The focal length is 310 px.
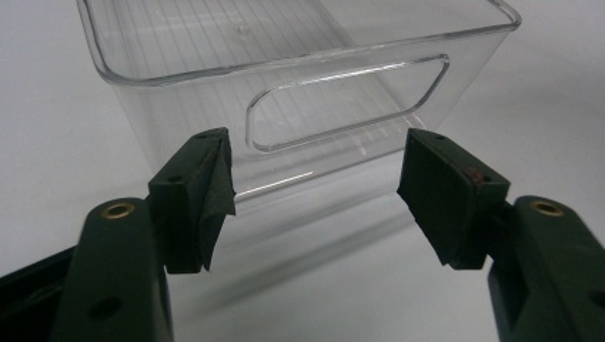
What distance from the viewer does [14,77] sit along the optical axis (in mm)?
171

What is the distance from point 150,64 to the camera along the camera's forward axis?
191 mm

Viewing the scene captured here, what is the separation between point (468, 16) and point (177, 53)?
0.173 meters

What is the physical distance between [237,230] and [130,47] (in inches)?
5.66

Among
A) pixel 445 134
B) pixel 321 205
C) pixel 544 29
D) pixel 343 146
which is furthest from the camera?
pixel 544 29

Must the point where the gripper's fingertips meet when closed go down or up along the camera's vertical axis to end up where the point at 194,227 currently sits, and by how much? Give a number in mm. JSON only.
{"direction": "down", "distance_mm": 18}

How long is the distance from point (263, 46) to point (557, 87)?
9.38 inches

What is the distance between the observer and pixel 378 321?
13.1 centimetres

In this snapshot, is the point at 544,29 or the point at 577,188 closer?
the point at 577,188

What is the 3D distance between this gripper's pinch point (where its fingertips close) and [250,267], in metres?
0.060

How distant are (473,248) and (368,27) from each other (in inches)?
8.83

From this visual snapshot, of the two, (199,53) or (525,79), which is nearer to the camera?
(199,53)

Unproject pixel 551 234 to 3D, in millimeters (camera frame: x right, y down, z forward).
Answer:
(52, 13, 64)

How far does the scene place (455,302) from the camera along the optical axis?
141 millimetres

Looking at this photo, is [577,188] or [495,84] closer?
[577,188]

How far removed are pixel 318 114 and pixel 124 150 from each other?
4.23 inches

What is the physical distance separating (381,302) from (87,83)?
196 millimetres

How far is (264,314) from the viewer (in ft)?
0.412

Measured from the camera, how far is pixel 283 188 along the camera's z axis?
0.158 meters

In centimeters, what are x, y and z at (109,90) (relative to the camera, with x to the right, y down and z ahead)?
(-11.1, -4.7, 17.6)

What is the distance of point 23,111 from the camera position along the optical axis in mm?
159

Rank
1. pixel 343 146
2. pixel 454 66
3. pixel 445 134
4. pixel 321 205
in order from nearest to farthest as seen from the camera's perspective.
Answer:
pixel 454 66
pixel 321 205
pixel 343 146
pixel 445 134

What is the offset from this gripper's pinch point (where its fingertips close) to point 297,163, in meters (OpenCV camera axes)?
(-0.008, 0.000, 0.058)

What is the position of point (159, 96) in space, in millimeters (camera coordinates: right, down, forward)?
(-37, -20, 80)

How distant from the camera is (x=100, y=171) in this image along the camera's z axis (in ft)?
0.483

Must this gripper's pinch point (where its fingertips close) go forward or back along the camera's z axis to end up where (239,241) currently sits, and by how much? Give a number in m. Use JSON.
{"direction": "forward", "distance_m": 0.033}

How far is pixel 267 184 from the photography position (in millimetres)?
157
